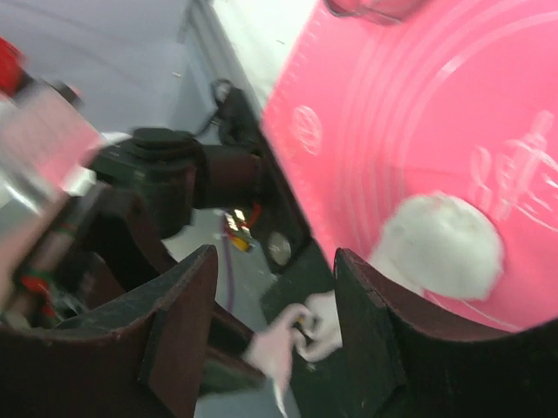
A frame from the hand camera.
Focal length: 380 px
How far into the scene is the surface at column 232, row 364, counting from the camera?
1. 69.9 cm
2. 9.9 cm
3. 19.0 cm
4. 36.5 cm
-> 3.
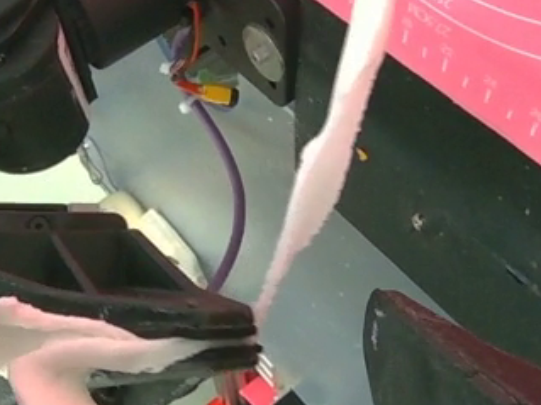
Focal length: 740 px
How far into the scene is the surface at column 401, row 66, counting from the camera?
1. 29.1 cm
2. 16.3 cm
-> 1.
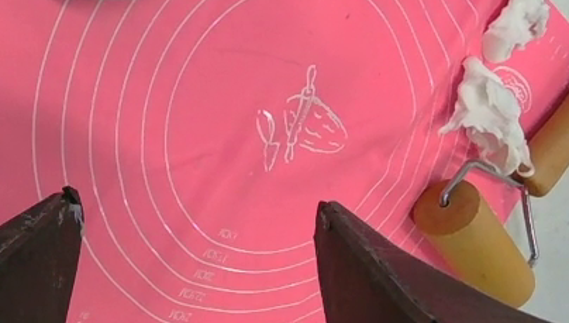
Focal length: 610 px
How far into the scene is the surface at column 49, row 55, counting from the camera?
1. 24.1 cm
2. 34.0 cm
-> 1.
